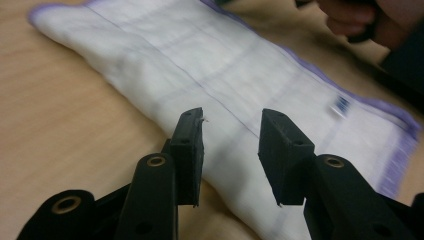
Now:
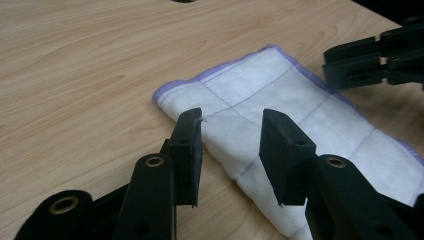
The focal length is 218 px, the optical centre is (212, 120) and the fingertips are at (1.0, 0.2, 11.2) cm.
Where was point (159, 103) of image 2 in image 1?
[37, 25]
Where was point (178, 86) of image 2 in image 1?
[59, 8]
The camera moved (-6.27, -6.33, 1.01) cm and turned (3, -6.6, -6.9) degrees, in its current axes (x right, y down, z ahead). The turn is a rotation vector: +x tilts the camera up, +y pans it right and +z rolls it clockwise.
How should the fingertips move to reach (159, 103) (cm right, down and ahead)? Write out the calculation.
Same point in image 1: (37, 25)
Lens distortion: small
Without the rotation = (37, 25) rotated by (-3, 6.6, 6.9) degrees = (89, 28)
Disparity in y = 28 - 103 = -75 px
Pixels from centre = 28 - 120 = -92 px
Depth = (focal length * move down - pixels from centre * move ahead) / disparity = (218 * (-6.33) - (-92) * 1.01) / (-75) = (-1379.94 - (-92.92)) / (-75) = -1287.02 / (-75) = 17.2 cm
Right of the camera = (x - centre x) * depth / focal length = (159 - 212) * 17.2 / 218 = -4.2 cm
Down from the camera = (y - centre y) * depth / focal length = (103 - 120) * 17.2 / 218 = -1.3 cm
From the fingertips = (right, down, depth) - fingertips = (-4.2, -1.3, 17.2) - (1.0, 0.2, 11.2) = (-5.2, -1.5, 6.0) cm
Between the fingers? no
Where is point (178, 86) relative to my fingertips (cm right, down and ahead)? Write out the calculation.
Same point in image 1: (59, 8)
Lens distortion: small
Without the rotation = (59, 8) rotated by (-3, 6.6, 6.9) degrees = (109, 14)
Disparity in y = 14 - 86 = -72 px
Pixels from centre = 14 - 120 = -106 px
Depth = (focal length * move down - pixels from centre * move ahead) / disparity = (218 * (-6.33) - (-106) * 1.01) / (-72) = (-1379.94 - (-107.06)) / (-72) = -1272.88 / (-72) = 17.7 cm
Right of the camera = (x - centre x) * depth / focal length = (178 - 212) * 17.7 / 218 = -2.8 cm
Down from the camera = (y - centre y) * depth / focal length = (86 - 120) * 17.7 / 218 = -2.8 cm
From the fingertips = (right, down, depth) - fingertips = (-2.8, -2.8, 17.7) - (1.0, 0.2, 11.2) = (-3.8, -3.0, 6.5) cm
Between the fingers? no
